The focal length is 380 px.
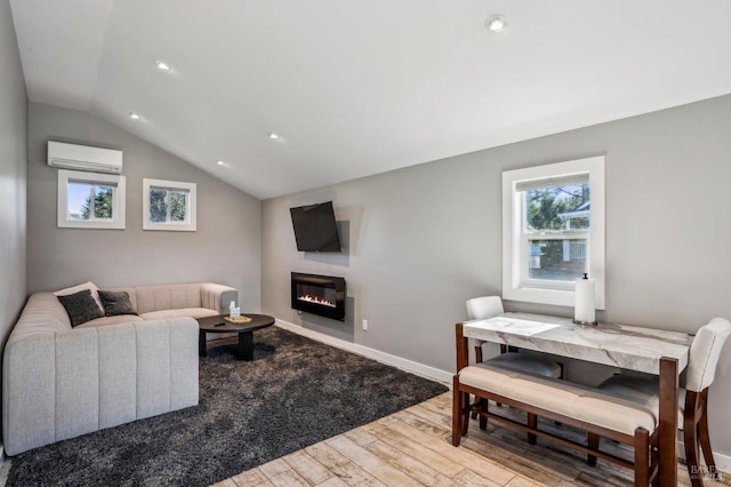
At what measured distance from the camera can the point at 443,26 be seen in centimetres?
216

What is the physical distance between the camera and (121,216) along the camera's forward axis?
521 cm

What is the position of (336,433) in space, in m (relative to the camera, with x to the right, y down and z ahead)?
(-0.20, 1.30, 2.58)

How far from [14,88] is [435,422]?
13.9 ft

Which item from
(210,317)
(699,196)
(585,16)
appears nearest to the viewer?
(585,16)

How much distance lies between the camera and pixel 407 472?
213cm

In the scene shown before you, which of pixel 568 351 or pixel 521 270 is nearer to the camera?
pixel 568 351

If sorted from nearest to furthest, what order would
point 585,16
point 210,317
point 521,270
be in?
point 585,16 → point 521,270 → point 210,317

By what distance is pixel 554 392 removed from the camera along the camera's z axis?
6.68 feet

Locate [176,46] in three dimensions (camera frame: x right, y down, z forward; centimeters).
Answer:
(-150, -156, 298)

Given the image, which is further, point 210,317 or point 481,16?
point 210,317

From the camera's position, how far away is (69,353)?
2.41 meters

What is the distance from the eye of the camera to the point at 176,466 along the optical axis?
85.4 inches

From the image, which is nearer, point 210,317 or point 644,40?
point 644,40

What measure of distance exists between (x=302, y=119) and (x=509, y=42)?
2.01 meters

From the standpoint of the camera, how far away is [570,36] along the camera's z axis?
2.01 m

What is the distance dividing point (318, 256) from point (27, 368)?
10.8 feet

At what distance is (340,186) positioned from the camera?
4.78m

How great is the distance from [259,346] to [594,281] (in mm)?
3778

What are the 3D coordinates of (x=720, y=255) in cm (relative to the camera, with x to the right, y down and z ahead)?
(203, 7, 215)

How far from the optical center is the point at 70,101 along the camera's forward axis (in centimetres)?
466

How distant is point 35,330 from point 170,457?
1.24m

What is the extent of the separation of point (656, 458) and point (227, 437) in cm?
247
